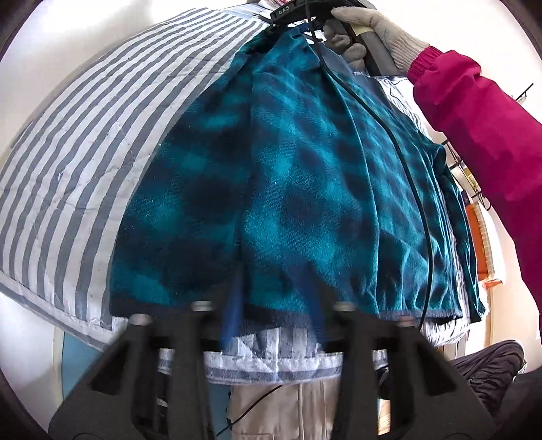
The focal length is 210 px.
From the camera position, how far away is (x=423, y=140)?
0.435 metres

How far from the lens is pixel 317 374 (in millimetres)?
127

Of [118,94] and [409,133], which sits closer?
[118,94]

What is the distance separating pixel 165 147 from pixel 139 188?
4.5 centimetres

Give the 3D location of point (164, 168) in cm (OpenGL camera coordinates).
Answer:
(-8.0, 3.5, -13.6)

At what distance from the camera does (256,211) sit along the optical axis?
135mm

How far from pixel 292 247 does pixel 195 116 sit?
5.65 inches

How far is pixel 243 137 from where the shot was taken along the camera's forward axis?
0.171 meters

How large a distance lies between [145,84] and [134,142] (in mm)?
94

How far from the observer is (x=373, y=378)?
0.040 m

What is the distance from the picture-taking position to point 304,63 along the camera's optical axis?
0.898 ft

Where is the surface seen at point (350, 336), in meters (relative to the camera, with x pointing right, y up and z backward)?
(0.028, -0.043, -0.060)

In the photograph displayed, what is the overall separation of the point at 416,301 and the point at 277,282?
197 millimetres

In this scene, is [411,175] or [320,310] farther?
[411,175]

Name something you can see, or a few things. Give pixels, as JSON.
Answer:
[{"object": "striped quilt", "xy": [84, 142]}]

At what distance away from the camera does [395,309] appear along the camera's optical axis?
16.4 cm

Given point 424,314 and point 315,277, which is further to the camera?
point 424,314

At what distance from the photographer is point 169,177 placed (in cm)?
13.5
